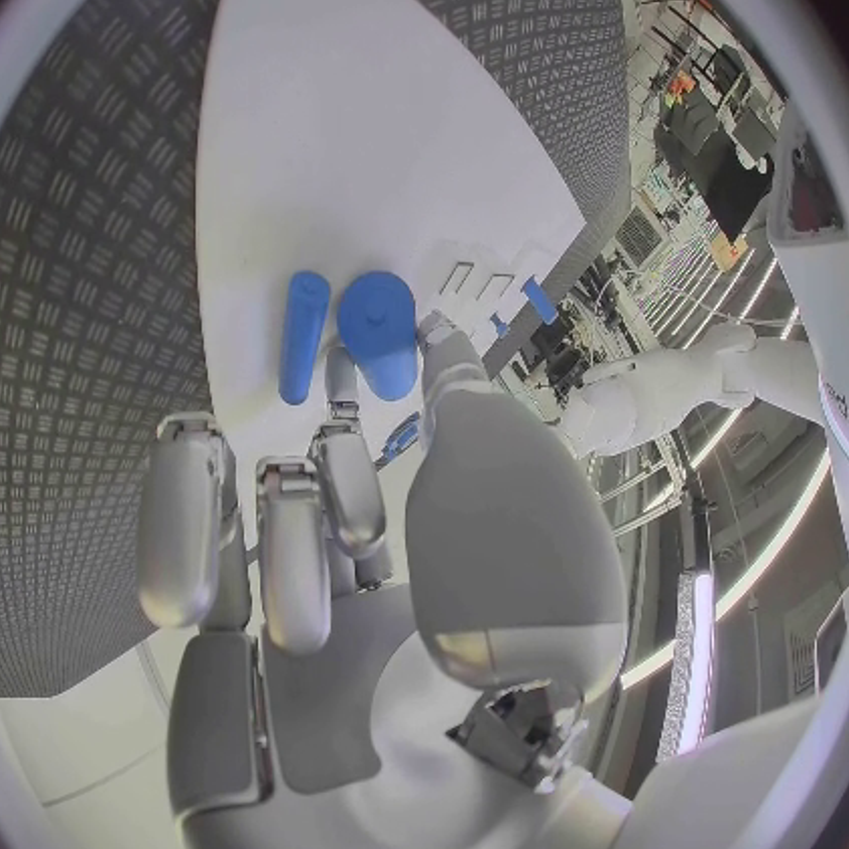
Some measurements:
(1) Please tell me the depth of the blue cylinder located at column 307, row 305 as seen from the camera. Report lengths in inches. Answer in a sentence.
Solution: From the viewpoint of this photo, the blue cylinder located at column 307, row 305 is 3.2 in away.
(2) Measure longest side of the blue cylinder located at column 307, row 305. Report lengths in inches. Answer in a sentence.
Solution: The real-world length of the blue cylinder located at column 307, row 305 comes to approximately 1.9 in.
